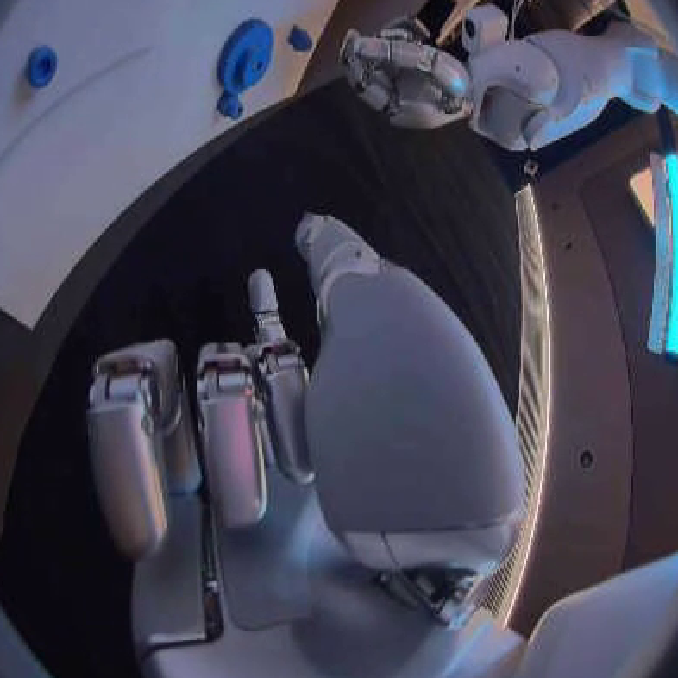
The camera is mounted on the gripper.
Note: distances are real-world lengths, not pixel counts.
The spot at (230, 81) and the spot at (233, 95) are 0.7 inches apart.
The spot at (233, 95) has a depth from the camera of 6.1 inches.
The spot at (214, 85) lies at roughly 5.3 inches from the camera.
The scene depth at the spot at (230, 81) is 5.4 inches.
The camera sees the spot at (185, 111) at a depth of 5.0 inches.
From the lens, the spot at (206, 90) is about 5.2 inches away.
